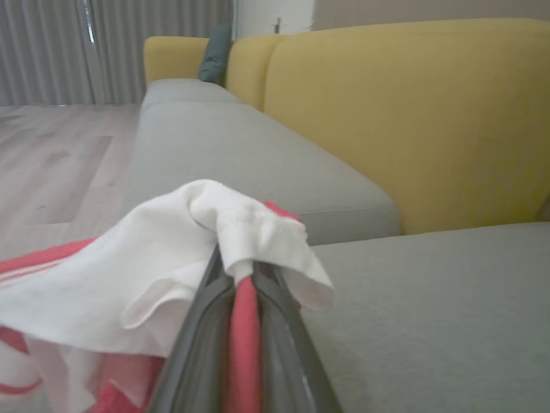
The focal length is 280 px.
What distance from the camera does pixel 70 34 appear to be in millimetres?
2597

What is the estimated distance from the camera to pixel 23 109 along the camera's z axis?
253.4cm

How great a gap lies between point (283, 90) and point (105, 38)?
2.650m

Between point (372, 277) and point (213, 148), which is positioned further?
point (213, 148)

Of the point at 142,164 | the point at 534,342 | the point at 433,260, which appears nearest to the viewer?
the point at 534,342

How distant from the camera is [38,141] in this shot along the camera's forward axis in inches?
66.98

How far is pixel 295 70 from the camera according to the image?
1.119 metres

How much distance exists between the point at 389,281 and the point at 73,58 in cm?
363.5

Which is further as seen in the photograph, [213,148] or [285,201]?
[213,148]

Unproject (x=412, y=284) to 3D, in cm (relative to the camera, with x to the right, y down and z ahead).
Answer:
(14.4, 8.2, 30.8)

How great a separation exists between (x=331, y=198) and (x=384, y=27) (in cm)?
52.2

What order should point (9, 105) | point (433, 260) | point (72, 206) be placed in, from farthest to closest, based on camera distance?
point (9, 105) → point (72, 206) → point (433, 260)

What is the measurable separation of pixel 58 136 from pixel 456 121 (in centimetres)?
232.7

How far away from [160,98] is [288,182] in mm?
1135

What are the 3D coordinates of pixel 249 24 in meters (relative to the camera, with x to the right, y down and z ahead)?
(-0.232, -1.643, 2.556)

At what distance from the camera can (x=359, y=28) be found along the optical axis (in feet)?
2.834

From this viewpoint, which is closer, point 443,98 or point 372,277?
point 372,277

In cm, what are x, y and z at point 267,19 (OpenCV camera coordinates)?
(-5.7, -142.3, 216.9)

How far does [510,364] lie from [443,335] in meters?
0.048

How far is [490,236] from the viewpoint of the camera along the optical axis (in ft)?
1.435

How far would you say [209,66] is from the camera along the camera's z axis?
207.4cm

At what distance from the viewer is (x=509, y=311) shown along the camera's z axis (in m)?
0.282

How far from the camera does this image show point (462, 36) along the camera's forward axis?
21.56 inches
